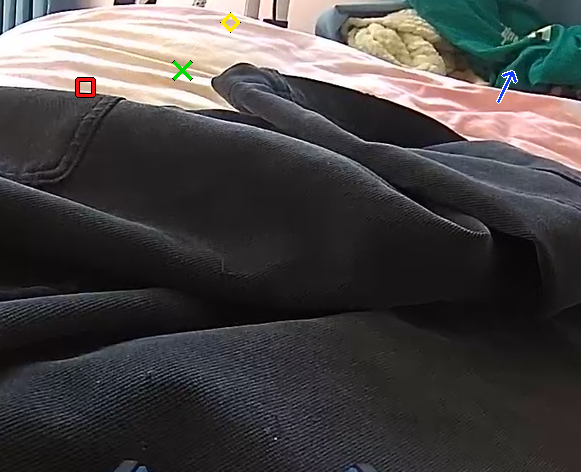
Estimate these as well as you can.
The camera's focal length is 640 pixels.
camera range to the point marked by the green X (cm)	61
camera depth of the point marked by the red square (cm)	54
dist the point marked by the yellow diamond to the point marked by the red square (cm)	26
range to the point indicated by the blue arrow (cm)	152
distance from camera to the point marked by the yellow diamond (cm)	74
